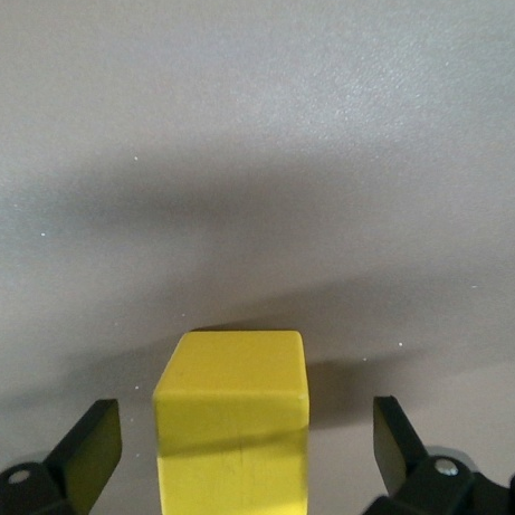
wrist camera: gripper needs up or down to point at the yellow block? Up.
Give me the side offset to the yellow block, measured from the fingertips. Measure in mm. Left by 3 mm.
